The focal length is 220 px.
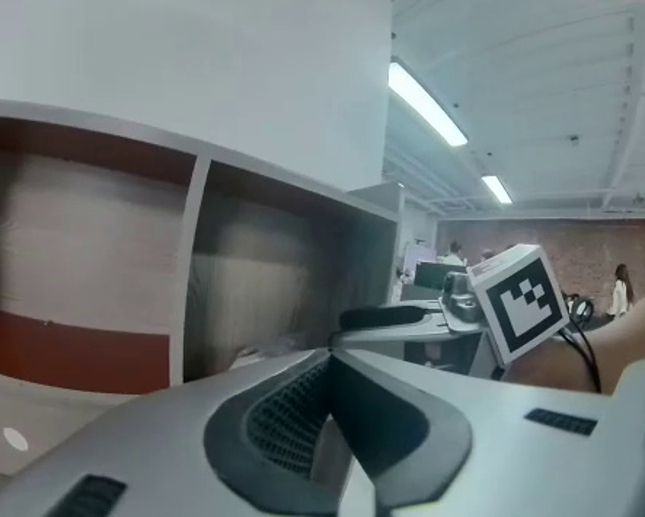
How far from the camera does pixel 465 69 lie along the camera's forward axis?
4.106 ft

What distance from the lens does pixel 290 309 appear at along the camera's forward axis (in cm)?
36.6

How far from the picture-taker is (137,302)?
9.29 inches

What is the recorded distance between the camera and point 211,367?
297 mm

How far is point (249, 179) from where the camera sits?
205 millimetres

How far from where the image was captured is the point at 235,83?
10.60 inches

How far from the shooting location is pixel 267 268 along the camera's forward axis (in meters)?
0.336

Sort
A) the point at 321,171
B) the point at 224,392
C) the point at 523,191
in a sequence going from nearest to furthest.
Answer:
1. the point at 224,392
2. the point at 321,171
3. the point at 523,191

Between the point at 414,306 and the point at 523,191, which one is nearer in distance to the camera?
the point at 414,306

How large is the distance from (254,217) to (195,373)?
0.248 meters

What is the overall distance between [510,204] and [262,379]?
547.9 cm

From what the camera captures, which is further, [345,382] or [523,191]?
[523,191]

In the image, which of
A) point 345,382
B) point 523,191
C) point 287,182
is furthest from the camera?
point 523,191

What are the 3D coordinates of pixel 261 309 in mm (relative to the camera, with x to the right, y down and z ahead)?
(-96, 81, 337)

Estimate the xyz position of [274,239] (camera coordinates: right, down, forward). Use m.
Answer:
(-0.075, -0.029, 0.338)

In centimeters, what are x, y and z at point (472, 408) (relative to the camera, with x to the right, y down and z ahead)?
(4.1, 4.2, 4.8)

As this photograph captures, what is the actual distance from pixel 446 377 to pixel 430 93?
1.876m

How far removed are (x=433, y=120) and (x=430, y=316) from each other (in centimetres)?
200.0

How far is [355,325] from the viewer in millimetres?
220

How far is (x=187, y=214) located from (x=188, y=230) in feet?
0.041

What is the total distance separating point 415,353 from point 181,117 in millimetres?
391

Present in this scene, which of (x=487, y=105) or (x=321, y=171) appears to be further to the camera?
(x=487, y=105)

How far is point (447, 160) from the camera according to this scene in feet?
9.392
